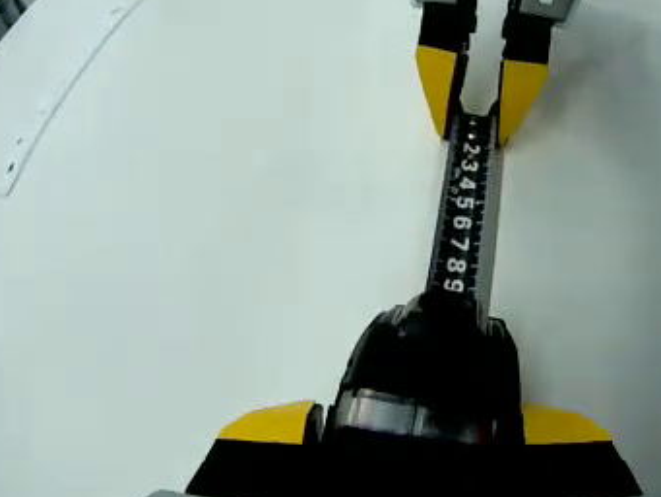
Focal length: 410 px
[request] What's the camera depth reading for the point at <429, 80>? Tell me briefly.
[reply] Close to 19 centimetres.
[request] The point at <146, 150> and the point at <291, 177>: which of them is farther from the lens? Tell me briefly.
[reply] The point at <146, 150>, I'd say.
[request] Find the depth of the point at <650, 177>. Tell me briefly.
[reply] Around 17 centimetres.
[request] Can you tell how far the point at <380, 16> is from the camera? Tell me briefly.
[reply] About 27 centimetres from the camera.
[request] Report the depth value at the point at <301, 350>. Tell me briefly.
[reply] 18 centimetres from the camera.
